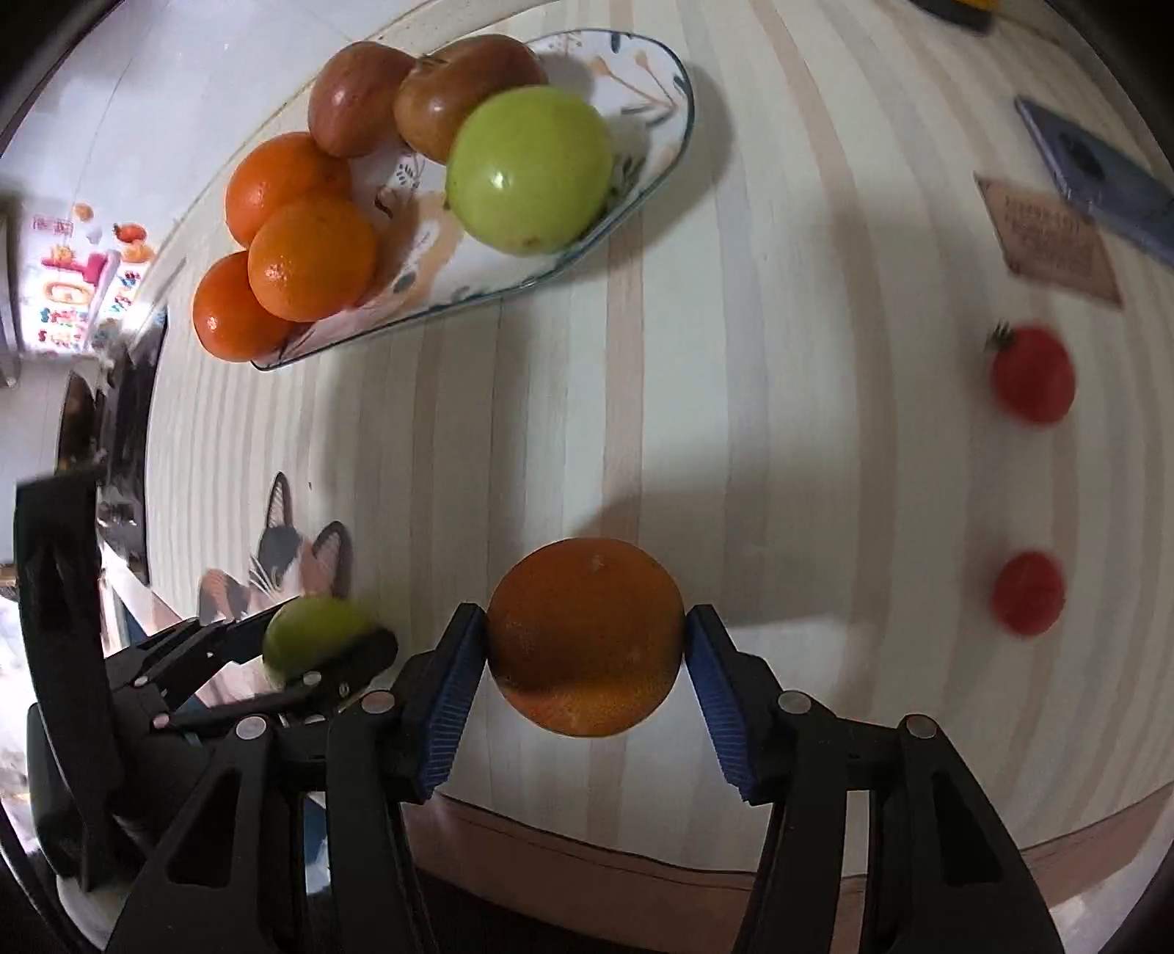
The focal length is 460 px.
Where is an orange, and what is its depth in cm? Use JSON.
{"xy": [585, 624], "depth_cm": 9.6}
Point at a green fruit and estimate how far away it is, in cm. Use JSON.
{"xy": [527, 183], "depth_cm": 10.5}
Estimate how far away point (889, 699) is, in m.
0.110
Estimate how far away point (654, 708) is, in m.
0.102
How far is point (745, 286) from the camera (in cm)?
13.0
